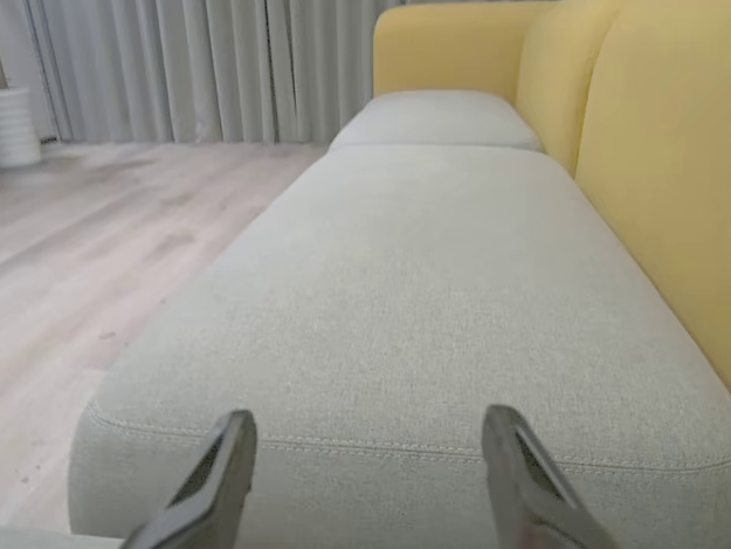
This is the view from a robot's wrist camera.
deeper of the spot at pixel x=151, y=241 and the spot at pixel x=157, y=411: The spot at pixel x=151, y=241.
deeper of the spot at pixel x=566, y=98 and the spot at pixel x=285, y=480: The spot at pixel x=566, y=98.
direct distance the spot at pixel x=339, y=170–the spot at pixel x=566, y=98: 61.9 cm.
